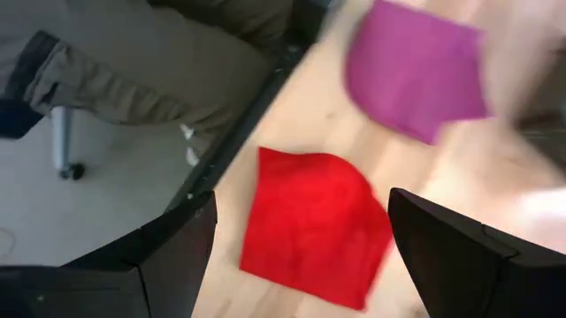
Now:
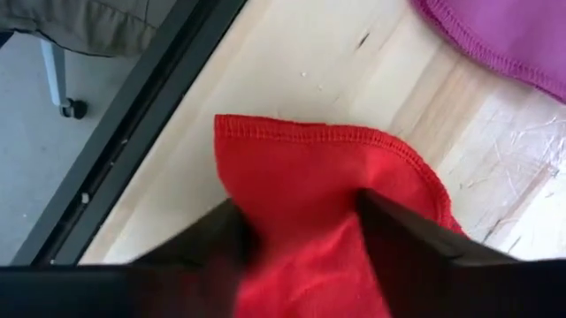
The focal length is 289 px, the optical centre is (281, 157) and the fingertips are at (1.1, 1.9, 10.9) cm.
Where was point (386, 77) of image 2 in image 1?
[341, 132]
